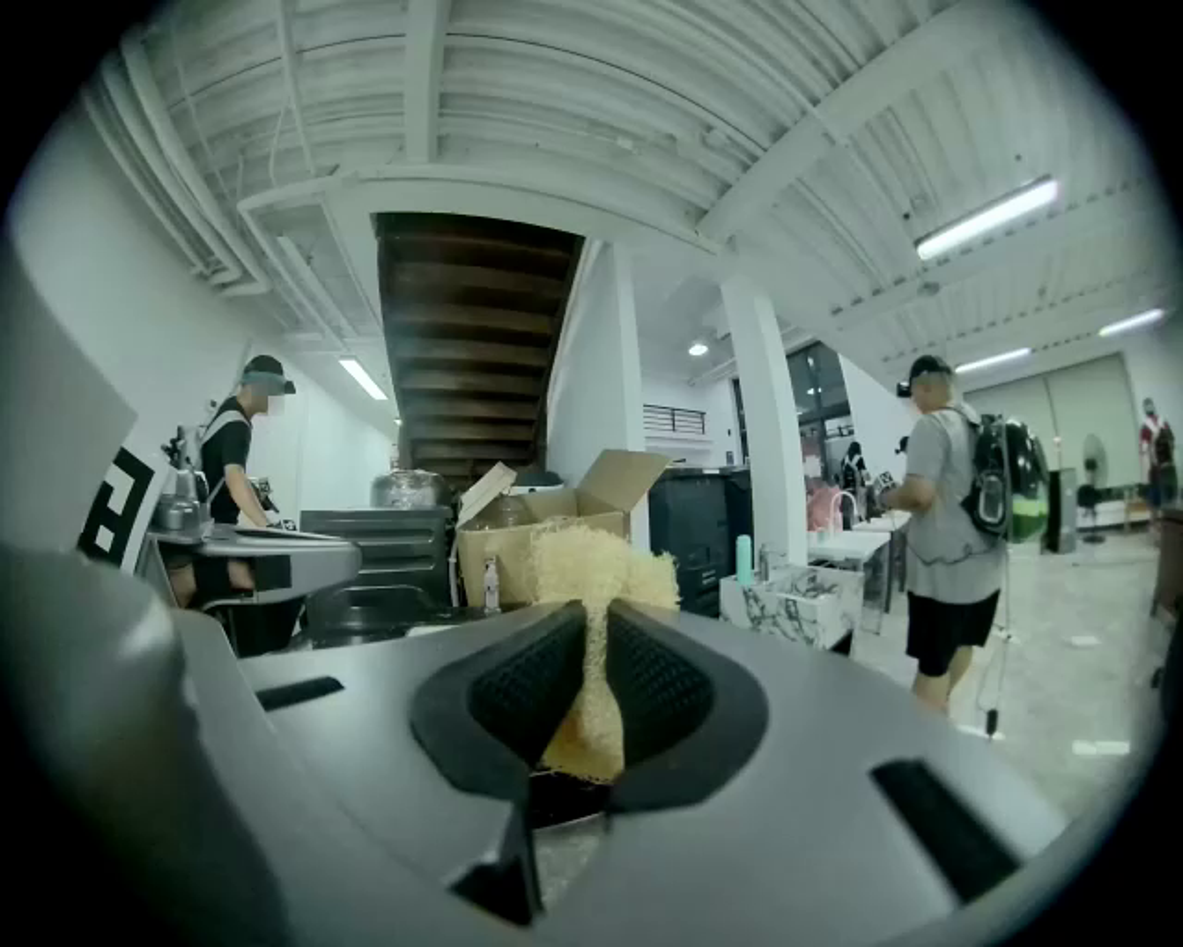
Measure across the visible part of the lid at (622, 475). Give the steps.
Actual size ≈ 26.0 cm
Opposite edges: (604, 501), (639, 452)
Size in pixels = √((639 - 604)² + (501 - 452)²) = 60 px
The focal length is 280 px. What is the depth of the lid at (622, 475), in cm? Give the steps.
Distance from the camera = focal length · actual size / size in pixels = 280 · 26.0 / 60 = 121.3 cm
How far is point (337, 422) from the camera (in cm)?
255.6
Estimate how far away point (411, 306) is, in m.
1.58
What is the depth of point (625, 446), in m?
1.31
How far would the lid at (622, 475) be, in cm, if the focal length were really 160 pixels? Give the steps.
Distance from the camera = focal length · actual size / size in pixels = 160 · 26.0 / 60 = 69.3 cm
